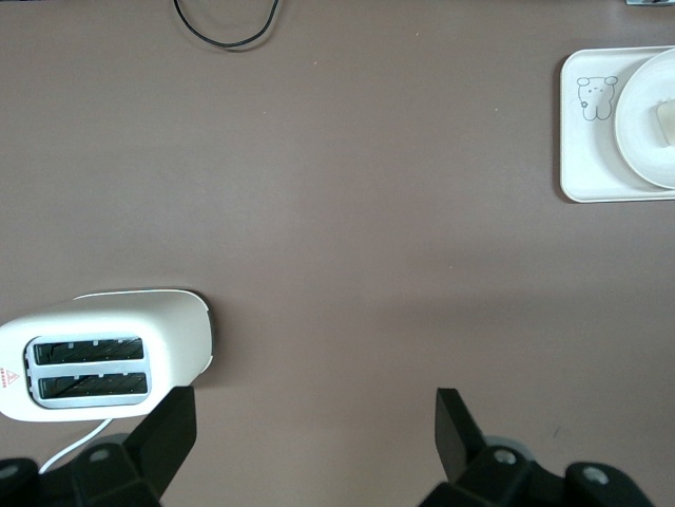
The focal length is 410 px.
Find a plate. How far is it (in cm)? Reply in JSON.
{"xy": [645, 148], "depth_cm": 60.9}
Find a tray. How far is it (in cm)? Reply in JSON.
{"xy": [596, 174], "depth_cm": 61.2}
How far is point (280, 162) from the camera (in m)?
0.614
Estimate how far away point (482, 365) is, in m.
0.640
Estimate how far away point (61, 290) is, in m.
0.628
